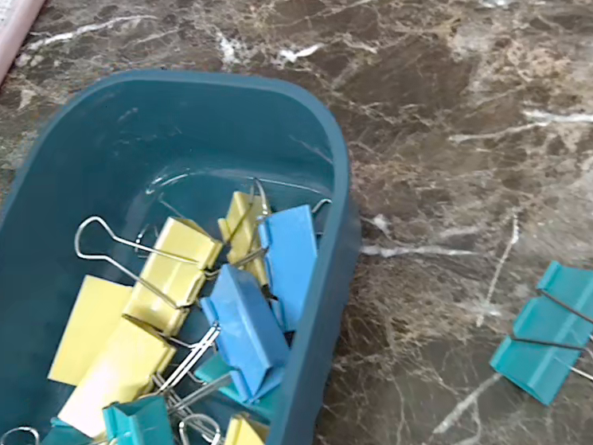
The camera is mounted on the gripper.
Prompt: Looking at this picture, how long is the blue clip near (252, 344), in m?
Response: ~0.054 m

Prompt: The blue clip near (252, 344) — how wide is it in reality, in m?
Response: ~0.027 m

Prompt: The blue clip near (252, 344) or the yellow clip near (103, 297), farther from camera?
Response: the yellow clip

